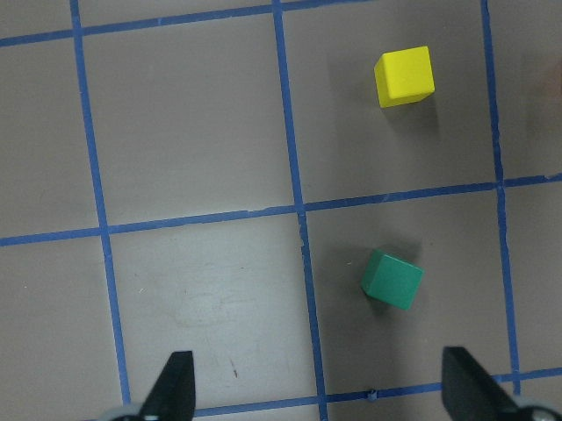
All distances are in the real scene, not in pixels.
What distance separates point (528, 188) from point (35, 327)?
0.622 meters

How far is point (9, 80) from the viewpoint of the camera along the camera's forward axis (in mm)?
483

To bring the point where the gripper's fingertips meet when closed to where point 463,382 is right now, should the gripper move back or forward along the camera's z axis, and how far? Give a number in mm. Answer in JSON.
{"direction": "back", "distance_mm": 33}

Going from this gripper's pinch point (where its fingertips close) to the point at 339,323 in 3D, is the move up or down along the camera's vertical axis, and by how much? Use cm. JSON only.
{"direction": "down", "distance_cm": 7.8}

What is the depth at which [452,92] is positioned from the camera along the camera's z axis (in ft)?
1.584

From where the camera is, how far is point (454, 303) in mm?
495

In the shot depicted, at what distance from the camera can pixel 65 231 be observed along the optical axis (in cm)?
49.2

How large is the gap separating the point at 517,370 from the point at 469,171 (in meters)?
0.253

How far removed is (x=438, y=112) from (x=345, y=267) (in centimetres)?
21.6

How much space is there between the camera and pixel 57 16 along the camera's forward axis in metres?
0.479

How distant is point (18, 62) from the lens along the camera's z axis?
18.98 inches

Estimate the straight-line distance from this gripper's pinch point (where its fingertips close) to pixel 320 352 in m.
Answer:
0.358

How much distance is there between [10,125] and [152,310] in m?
0.279

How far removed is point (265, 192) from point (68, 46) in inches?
11.41

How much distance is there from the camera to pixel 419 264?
1.617 feet

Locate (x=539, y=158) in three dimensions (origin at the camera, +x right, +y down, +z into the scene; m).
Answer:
(0.307, -0.065, 0.486)

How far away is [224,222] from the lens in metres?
0.491

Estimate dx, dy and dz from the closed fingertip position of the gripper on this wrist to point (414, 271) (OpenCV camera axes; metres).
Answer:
(0.130, 0.007, 0.281)

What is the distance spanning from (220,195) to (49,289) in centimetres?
23.9

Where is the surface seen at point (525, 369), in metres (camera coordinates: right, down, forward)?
(0.298, 0.194, 0.499)

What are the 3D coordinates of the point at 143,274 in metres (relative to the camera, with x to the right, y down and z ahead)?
(-0.170, 0.075, 0.495)

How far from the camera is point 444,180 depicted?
0.488m
